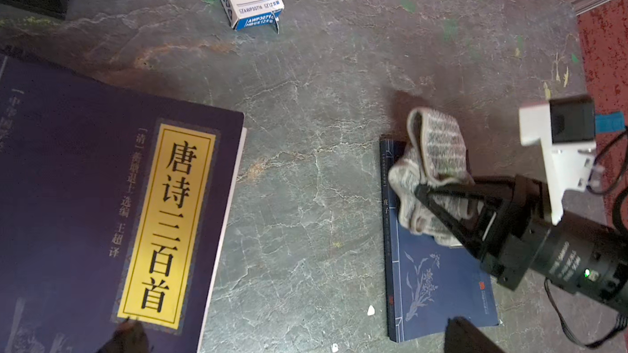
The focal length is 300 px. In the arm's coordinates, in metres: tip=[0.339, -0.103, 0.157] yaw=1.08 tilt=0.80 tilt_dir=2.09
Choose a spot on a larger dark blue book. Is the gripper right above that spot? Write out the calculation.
Larger dark blue book: at (54, 226)
Spot straight below the gripper: (201, 271)
Gap right in the image ≈ -0.080 m
Gap up in the image ≈ 0.032 m
Image right, in the arm's axes = (cos(yaw), sin(yaw)) = (cos(1.08), sin(1.08)) = (0.471, 0.882)
Image up, in the arm's axes = (-sin(yaw), cos(yaw)) = (-0.882, 0.471)
Move = gap right · image right + gap up · image up = -0.080 · (0.471, 0.882) + 0.032 · (-0.882, 0.471) = (-0.066, -0.055) m
Target = tip + move = (0.339, -0.103) + (-0.066, -0.055) = (0.273, -0.158) m
Length of the move = √((-0.066)² + (-0.055)²) = 0.086 m
Lined up (within 0.02 m)? 0.086 ≥ 0.02, so no
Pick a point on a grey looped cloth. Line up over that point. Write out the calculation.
Grey looped cloth: at (433, 162)
Spot straight below the gripper: (201, 271)
Gap right in the image ≈ 0.210 m
Gap up in the image ≈ 0.087 m
Image right, in the arm's axes = (cos(yaw), sin(yaw)) = (cos(1.08), sin(1.08)) = (0.471, 0.882)
Image up, in the arm's axes = (-sin(yaw), cos(yaw)) = (-0.882, 0.471)
Move = gap right · image right + gap up · image up = 0.210 · (0.471, 0.882) + 0.087 · (-0.882, 0.471) = (0.022, 0.226) m
Target = tip + move = (0.339, -0.103) + (0.022, 0.226) = (0.361, 0.123) m
Length of the move = √(0.022² + 0.226²) = 0.227 m
Lined up before moving (within 0.02 m)? 0.227 ≥ 0.02, so no
